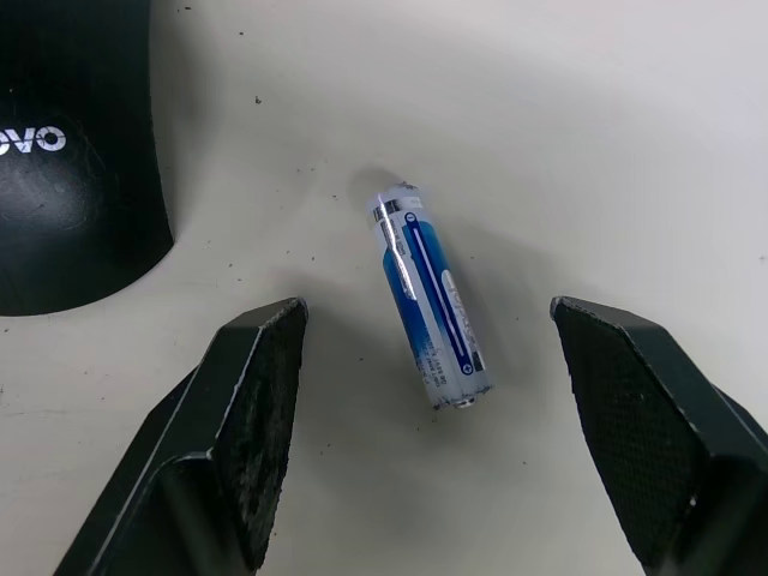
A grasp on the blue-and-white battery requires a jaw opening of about 0.5 inches.
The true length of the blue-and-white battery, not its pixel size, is 2.0 inches.
